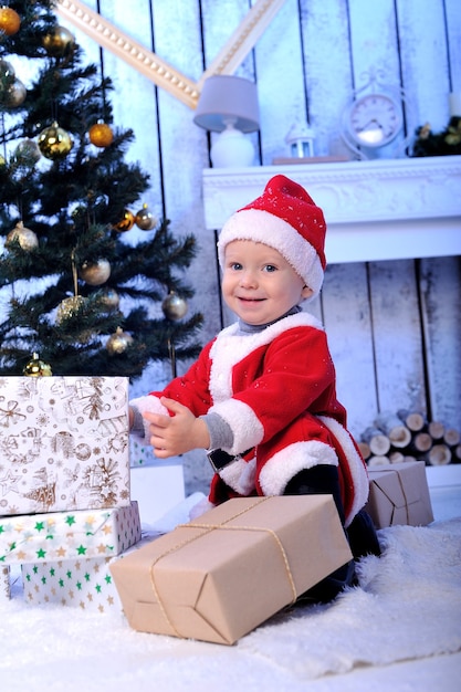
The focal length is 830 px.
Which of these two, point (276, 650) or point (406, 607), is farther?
point (406, 607)

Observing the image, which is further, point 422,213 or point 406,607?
point 422,213

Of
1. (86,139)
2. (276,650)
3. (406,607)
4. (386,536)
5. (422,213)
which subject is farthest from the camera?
(422,213)

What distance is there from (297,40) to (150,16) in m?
0.53

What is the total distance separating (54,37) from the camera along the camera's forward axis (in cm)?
209

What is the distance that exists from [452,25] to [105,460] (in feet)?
8.08

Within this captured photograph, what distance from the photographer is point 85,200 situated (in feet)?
6.95

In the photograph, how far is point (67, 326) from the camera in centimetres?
197

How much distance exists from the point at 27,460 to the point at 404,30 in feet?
7.94

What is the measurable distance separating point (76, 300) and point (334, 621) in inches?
45.0

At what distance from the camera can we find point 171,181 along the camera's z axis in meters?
2.93

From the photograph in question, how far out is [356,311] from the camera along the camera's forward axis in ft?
9.79

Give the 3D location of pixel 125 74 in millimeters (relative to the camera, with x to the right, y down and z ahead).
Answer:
(-371, -960, 2924)

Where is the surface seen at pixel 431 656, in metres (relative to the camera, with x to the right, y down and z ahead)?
(0.22, 0.34, 0.91)

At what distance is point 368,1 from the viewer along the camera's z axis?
299cm

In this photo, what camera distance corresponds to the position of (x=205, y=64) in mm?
2957

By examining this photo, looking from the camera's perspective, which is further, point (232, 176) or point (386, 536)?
point (232, 176)

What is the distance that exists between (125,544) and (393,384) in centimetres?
194

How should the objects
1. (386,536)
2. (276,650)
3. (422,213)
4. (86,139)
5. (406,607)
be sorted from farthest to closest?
(422,213)
(86,139)
(386,536)
(406,607)
(276,650)

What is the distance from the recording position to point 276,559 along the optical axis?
101 cm

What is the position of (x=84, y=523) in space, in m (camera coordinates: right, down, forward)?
(-0.21, 0.25, 1.17)

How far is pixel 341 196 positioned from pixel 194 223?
58 cm

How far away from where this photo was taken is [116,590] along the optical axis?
3.74 ft
